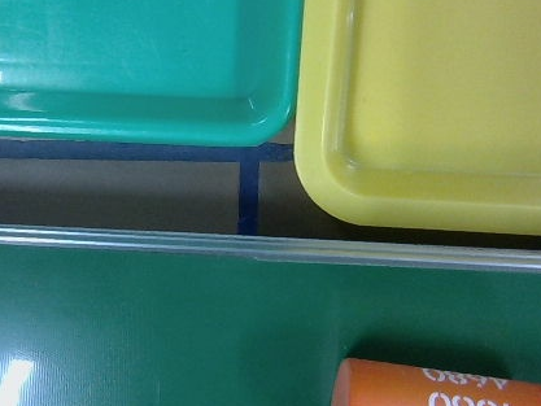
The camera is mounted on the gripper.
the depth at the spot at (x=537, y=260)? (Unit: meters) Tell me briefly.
The depth of the spot at (x=537, y=260) is 0.256 meters.

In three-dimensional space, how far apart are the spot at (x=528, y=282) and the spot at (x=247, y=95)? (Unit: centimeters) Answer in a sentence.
As the crow flies, the spot at (x=528, y=282) to the spot at (x=247, y=95) is 15.1 centimeters.

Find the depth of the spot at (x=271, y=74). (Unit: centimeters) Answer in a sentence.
The camera is separated from the spot at (x=271, y=74) by 28.4 centimeters.

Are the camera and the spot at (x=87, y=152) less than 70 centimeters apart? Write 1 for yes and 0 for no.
1

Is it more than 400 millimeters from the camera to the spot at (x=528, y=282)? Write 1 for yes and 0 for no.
0

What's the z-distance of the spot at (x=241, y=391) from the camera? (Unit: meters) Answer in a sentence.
The spot at (x=241, y=391) appears at a camera distance of 0.259 meters.

